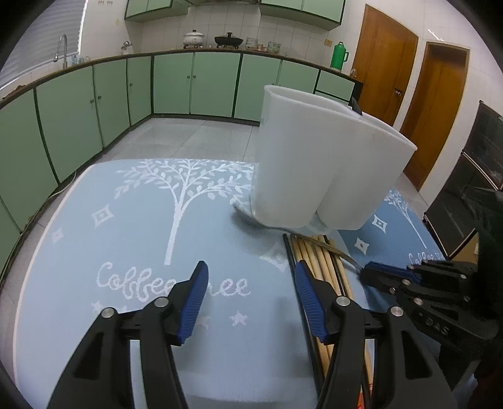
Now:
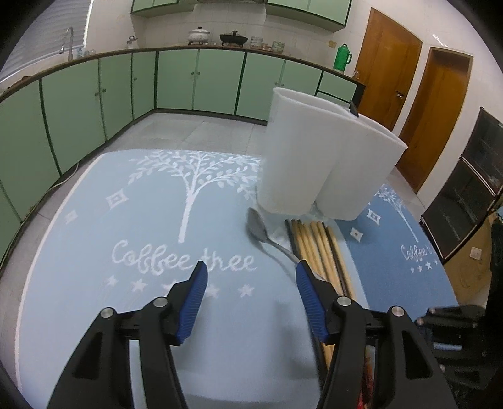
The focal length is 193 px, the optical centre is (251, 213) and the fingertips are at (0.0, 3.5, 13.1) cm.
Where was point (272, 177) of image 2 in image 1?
[267, 187]
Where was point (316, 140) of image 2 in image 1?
[316, 146]
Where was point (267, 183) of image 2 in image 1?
[262, 193]
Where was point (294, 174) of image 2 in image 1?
[291, 185]
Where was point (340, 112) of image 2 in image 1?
[342, 110]
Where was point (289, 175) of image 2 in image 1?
[285, 186]
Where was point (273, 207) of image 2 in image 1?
[270, 220]
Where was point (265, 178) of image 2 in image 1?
[259, 188]
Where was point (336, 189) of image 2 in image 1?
[339, 197]
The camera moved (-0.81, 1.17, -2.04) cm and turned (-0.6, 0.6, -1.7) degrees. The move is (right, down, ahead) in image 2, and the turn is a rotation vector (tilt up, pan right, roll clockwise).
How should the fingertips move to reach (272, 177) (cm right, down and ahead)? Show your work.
Match in image 1: (267, 187)
Lens distortion: small
Corrected for the turn = (267, 187) rotated by (0.6, -0.6, 1.7) degrees = (266, 185)
Parallax in y = 185 - 177 = 8 px, too small to triangulate
Estimated depth: about 18.1 cm
Right of the camera = (x - centre x) * depth / focal length = (272 - 251) * 18.1 / 193 = 2.0 cm
Down from the camera = (y - centre y) * depth / focal length = (177 - 213) * 18.1 / 193 = -3.4 cm
Offset = (right, down, depth) - fingertips = (2.0, -3.4, 18.1) - (0.0, 3.5, 13.1) = (2.0, -6.9, 5.0) cm
Would the fingertips close on that exact spot? no
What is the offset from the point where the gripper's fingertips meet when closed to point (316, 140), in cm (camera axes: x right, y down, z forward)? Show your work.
Match in image 1: (316, 146)
Lens distortion: small
Corrected for the turn = (316, 146) rotated by (0.6, -0.6, 1.7) degrees = (316, 146)
Parallax in y = 146 - 140 = 6 px, too small to triangulate
Estimated depth: about 14.3 cm
Right of the camera: about 5.3 cm
Down from the camera: about -6.0 cm
Offset = (right, down, depth) - fingertips = (5.3, -6.0, 14.3) - (0.0, 3.5, 13.1) = (5.3, -9.5, 1.2) cm
Would the fingertips close on that exact spot? no
